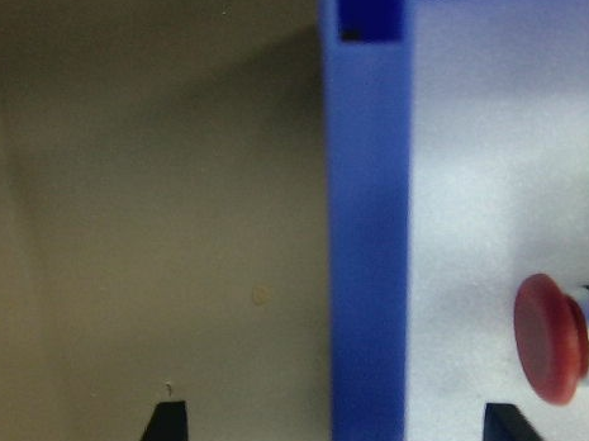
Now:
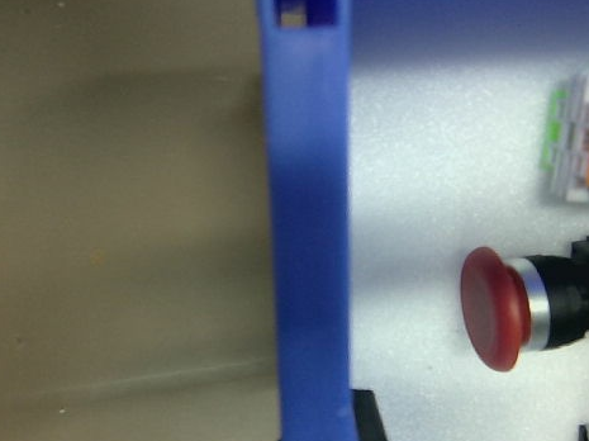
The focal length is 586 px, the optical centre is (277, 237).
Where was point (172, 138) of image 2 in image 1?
hidden
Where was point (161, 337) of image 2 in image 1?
hidden
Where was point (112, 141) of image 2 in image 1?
[287, 150]
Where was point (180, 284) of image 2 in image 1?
hidden
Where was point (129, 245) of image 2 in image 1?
[303, 280]
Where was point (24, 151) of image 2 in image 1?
[185, 164]
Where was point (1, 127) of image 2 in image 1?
[161, 135]
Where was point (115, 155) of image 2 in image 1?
[291, 168]
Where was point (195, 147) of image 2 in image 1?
hidden
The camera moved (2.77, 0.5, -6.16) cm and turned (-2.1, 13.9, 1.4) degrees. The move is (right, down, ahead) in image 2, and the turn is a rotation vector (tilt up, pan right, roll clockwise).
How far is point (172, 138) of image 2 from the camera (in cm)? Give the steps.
In image 1: hidden, so can't triangulate
Depth ≈ 27.8 cm
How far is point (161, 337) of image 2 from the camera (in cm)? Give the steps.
In image 1: hidden, so can't triangulate
Depth ≈ 30.6 cm
